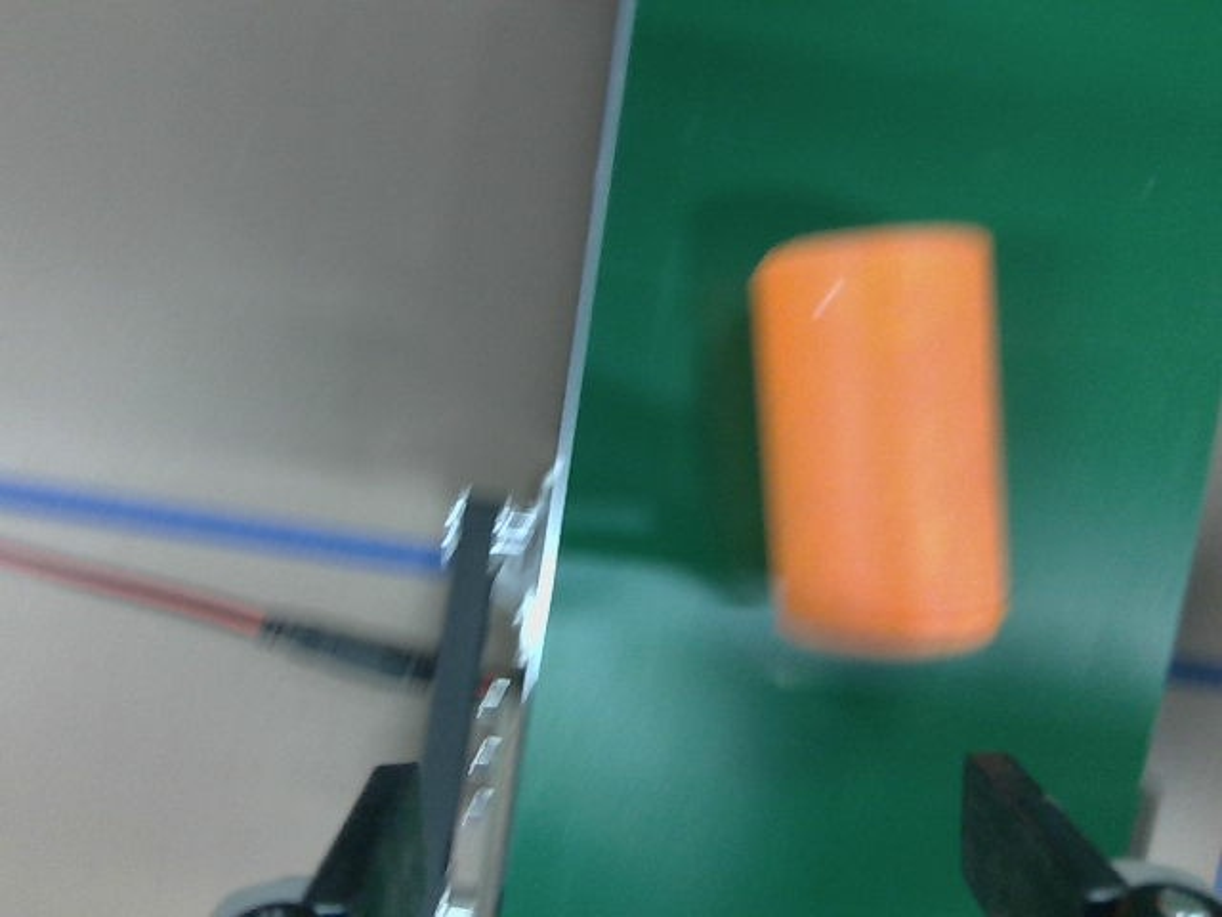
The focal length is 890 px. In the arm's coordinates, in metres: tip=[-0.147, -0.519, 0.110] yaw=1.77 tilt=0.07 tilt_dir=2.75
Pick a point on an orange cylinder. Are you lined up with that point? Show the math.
Orange cylinder: pixel (871, 319)
Where the gripper would land: (663, 700)
Error right in the picture ≈ 0.039 m
Error up in the picture ≈ 0.083 m
Picture right, in the arm's axes = (cos(yaw), sin(yaw)) = (cos(1.77), sin(1.77)) = (-0.198, 0.980)
Picture up, in the arm's axes = (-sin(yaw), cos(yaw)) = (-0.980, -0.198)
Move = error right × picture right + error up × picture up = 0.039 × (-0.198, 0.980) + 0.083 × (-0.980, -0.198) = (-0.089, 0.022) m
Target = tip + move = (-0.147, -0.519) + (-0.089, 0.022) = (-0.236, -0.497) m
Distance to move = √((-0.089)² + 0.022²) = 0.092 m
Lined up (within 0.02 m)? 0.092 ≥ 0.02, so no
